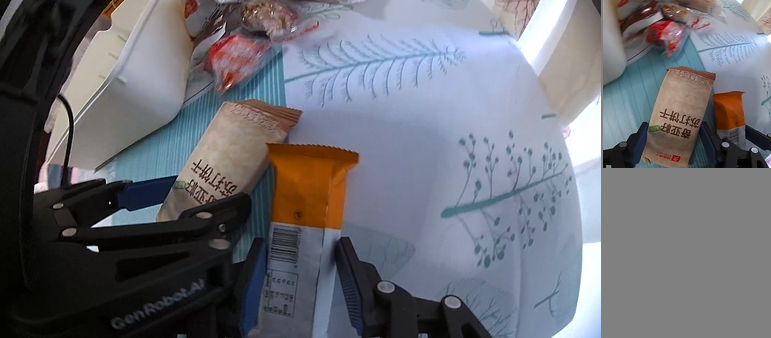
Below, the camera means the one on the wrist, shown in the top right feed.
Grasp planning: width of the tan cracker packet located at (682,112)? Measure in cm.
From the image, the width of the tan cracker packet located at (682,112) is estimated at 4.9 cm.

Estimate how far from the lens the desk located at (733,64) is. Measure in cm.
The desk located at (733,64) lies at roughly 13.1 cm from the camera.

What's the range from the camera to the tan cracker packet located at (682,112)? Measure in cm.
The tan cracker packet located at (682,112) is at a depth of 9.9 cm.

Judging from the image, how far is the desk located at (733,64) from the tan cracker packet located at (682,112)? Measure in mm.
distance from the desk located at (733,64) to the tan cracker packet located at (682,112) is roughly 107 mm

